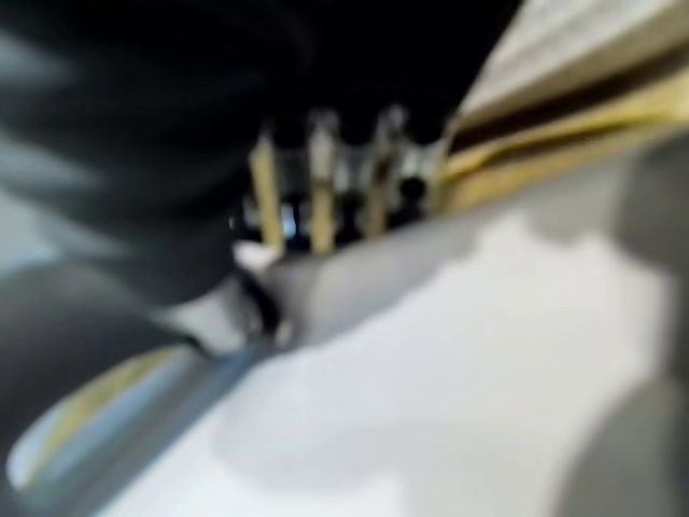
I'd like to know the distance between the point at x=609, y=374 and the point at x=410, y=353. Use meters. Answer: ~0.039 m.
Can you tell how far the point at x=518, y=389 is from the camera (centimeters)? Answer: ~7.1 cm.
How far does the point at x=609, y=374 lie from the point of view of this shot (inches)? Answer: ~2.6 in.
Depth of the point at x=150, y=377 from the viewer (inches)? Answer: ~4.3 in.
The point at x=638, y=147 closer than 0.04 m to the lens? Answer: No.
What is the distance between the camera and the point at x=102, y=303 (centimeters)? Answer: ~8.5 cm.
